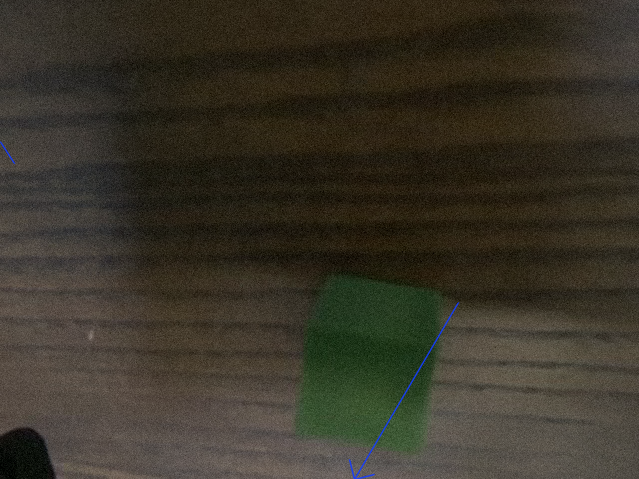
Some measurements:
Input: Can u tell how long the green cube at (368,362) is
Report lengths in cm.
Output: 3 cm
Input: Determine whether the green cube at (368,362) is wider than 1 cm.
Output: yes
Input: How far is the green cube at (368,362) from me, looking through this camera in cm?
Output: 12 cm
